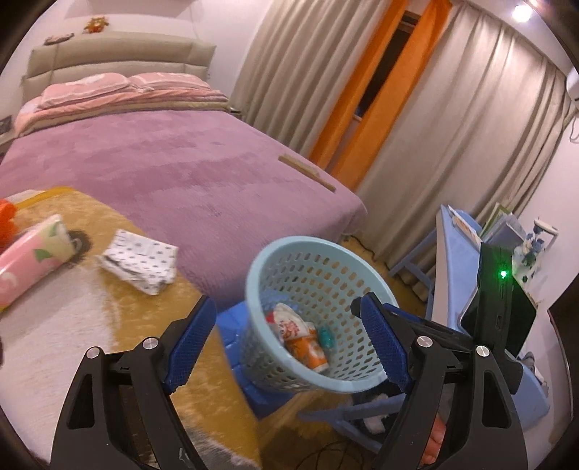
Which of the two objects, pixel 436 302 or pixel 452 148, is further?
pixel 452 148

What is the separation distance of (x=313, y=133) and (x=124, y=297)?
1.883 meters

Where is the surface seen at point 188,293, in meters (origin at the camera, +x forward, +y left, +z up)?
(0.203, 0.102, -0.053)

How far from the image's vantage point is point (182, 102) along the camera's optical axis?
125.3cm

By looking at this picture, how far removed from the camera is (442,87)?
1.015m

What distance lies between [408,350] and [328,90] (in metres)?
1.992

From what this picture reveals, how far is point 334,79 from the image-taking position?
148.9 cm

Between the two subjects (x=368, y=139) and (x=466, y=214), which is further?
(x=368, y=139)

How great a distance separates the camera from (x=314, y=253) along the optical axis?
406 mm

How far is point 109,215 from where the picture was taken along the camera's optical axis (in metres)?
0.213

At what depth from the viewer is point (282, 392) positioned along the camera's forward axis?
35.1 cm

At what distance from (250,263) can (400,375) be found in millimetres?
497

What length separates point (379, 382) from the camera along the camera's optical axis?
0.219 metres

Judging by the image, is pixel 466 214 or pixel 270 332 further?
pixel 466 214

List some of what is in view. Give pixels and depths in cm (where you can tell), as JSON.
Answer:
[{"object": "dotted white wad", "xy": [139, 262], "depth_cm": 18.8}, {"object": "blue stool", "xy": [235, 325], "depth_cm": 46.5}, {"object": "blue desk", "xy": [456, 275], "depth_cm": 49.8}, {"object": "bed", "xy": [163, 170], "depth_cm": 65.7}, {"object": "orange cup", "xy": [308, 353], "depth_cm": 40.6}, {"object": "yellow rug", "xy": [72, 206]}]

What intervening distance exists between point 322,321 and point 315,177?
2.588 ft

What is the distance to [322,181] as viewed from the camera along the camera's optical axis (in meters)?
1.089

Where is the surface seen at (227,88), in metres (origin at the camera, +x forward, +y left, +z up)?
(2.106, 0.742, 1.776)
